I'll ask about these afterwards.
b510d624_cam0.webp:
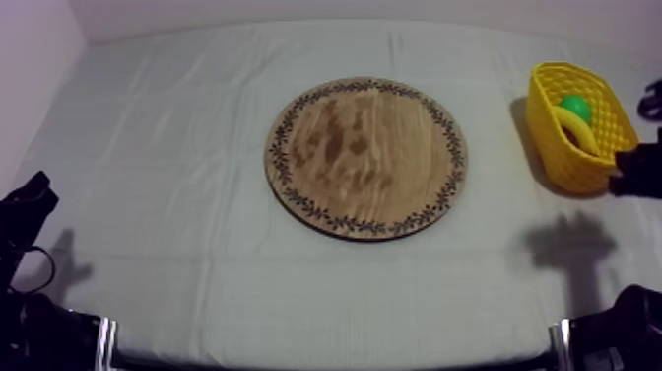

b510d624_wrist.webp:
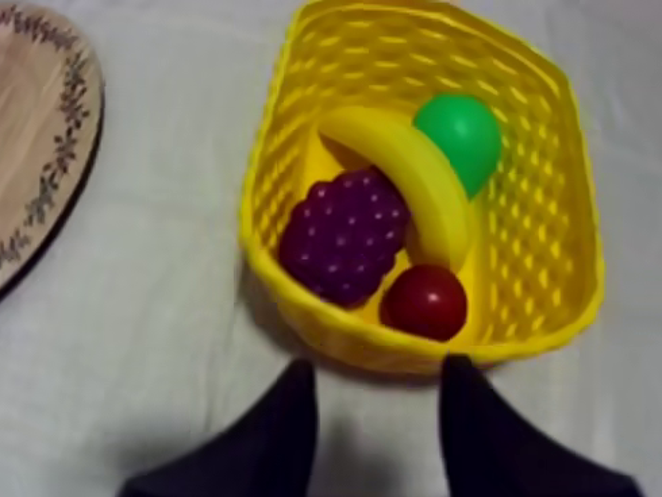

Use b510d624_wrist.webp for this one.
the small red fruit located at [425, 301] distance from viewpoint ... 290 millimeters.
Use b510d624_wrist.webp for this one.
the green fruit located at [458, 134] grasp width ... 62 millimeters.
